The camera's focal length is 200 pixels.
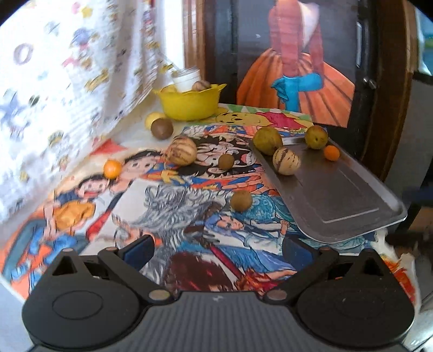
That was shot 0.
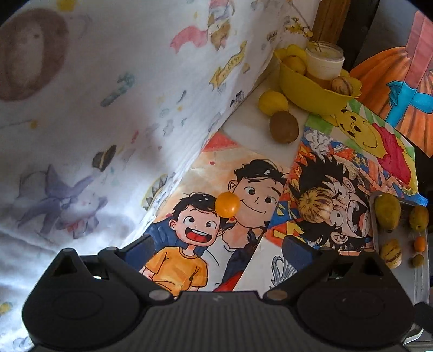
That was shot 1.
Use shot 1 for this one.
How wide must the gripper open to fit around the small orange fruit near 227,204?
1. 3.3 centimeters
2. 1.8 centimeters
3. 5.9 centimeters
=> 1
